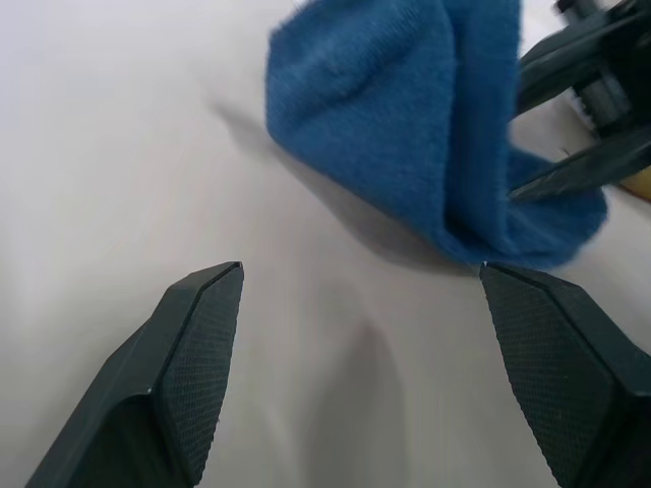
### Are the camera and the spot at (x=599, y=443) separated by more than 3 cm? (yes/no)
Yes

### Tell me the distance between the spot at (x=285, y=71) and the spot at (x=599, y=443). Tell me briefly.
Best guess: 14.2 cm.

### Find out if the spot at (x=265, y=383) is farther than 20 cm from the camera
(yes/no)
No

